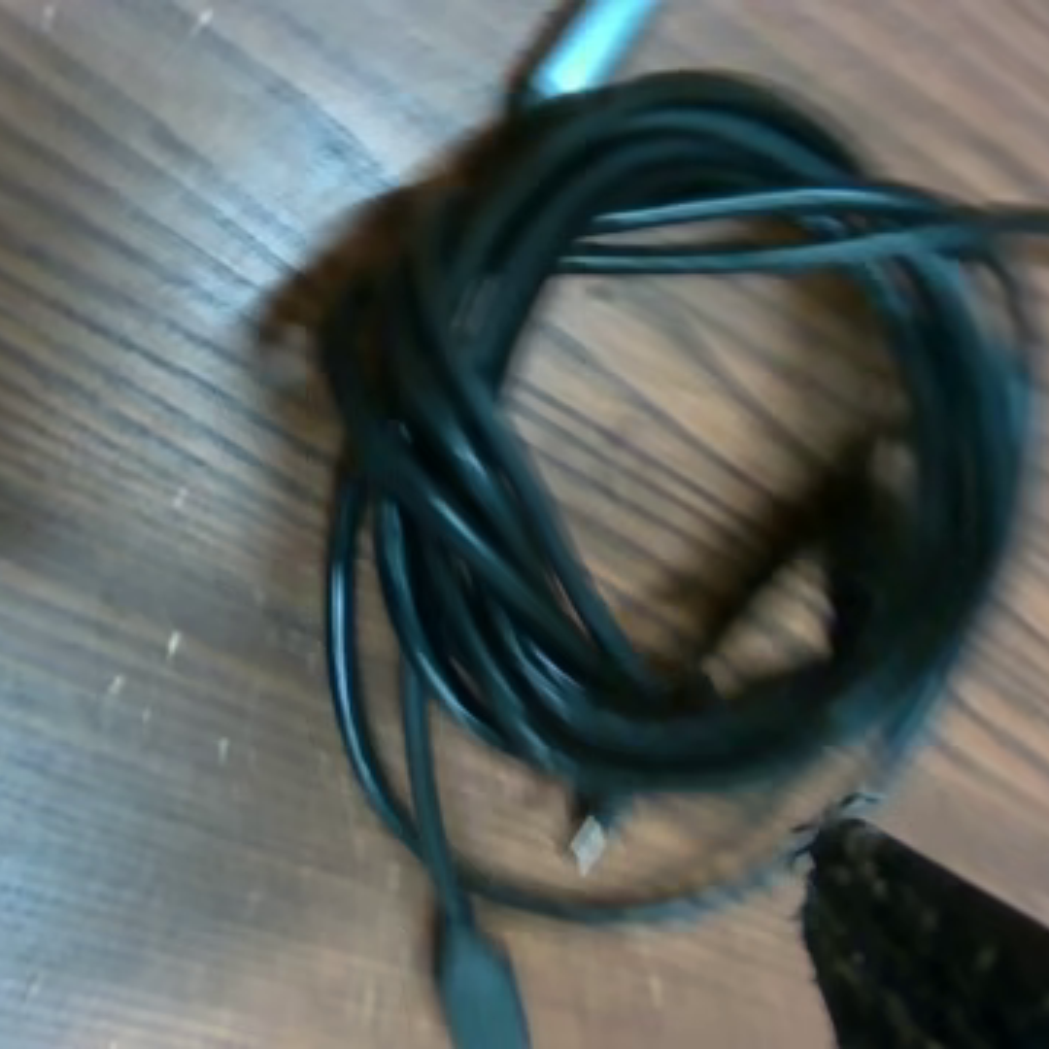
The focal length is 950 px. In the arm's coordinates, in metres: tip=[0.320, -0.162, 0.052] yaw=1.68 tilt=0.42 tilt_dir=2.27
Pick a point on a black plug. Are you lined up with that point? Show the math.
Black plug: at (479, 1000)
Going straight down, the gripper lands at: (263, 656)
Error right in the picture: about 0.038 m
Error up in the picture: about -0.070 m
Picture right, in the arm's axes = (cos(yaw), sin(yaw)) = (cos(1.68), sin(1.68)) = (-0.109, 0.994)
Picture up, in the arm's axes = (-sin(yaw), cos(yaw)) = (-0.994, -0.109)
Move = error right * picture right + error up * picture up = 0.038 * (-0.109, 0.994) + (-0.070) * (-0.994, -0.109) = (0.065, 0.045) m
Target = tip + move = (0.320, -0.162) + (0.065, 0.045) = (0.385, -0.117) m
Length of the move = sqrt(0.065^2 + 0.045^2) = 0.079 m
Lined up (within 0.02 m)? 0.079 >= 0.02, so no
